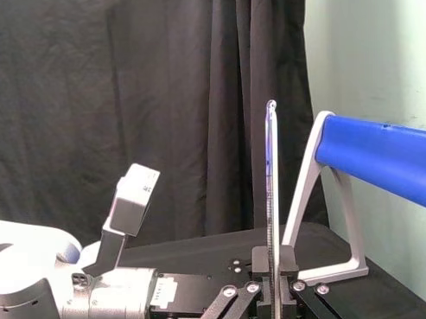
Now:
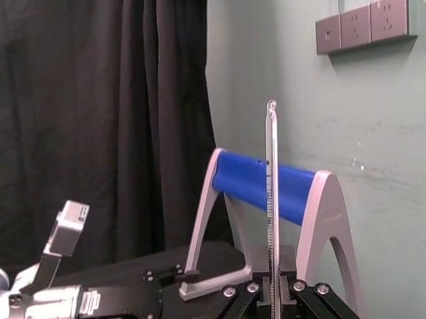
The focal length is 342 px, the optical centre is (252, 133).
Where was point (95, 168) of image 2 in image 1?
[187, 135]
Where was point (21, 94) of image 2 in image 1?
[119, 60]
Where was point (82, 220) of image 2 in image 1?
[148, 190]
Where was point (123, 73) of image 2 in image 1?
[215, 33]
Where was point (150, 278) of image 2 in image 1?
[237, 269]
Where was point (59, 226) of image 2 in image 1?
[118, 197]
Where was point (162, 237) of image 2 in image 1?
[252, 211]
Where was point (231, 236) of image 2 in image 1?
[326, 219]
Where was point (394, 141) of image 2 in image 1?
out of view
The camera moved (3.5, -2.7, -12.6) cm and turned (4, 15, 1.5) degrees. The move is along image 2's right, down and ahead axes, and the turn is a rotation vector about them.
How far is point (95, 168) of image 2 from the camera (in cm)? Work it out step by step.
In image 1: (187, 135)
Lens distortion: small
With the camera's turn undone = (187, 135) rotated by (-4, -15, -1.5) degrees = (87, 163)
Shift in x = 87 - 95 = -8 px, too small to triangulate
Depth: about 115.9 cm
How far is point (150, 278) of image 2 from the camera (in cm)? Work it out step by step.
In image 1: (237, 269)
Lens distortion: small
With the camera's turn undone = (237, 269) rotated by (-4, -15, -1.5) degrees = (146, 306)
Shift in y = 306 - 278 = 28 px
Pixels from centre = 306 - 133 = 173 px
Depth = (focal length * move down - pixels from centre * move ahead) / shift = (342 * (-2.7) - 173 * (-12.6)) / 28 = (-923.4 - (-2179.8)) / 28 = 1256.4 / 28 = 44.9 cm
